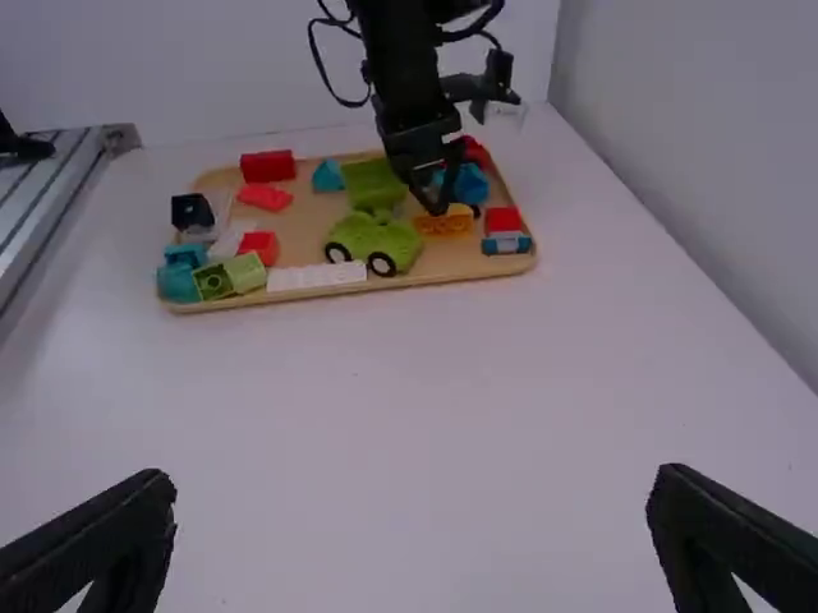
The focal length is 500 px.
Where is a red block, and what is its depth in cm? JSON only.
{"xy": [265, 166], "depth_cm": 62.6}
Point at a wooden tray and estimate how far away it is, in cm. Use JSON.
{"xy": [447, 261], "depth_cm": 50.7}
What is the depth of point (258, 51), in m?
0.677
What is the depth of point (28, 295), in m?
0.500
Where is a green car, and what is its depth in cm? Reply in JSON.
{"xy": [390, 245], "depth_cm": 48.7}
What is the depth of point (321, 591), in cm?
29.5
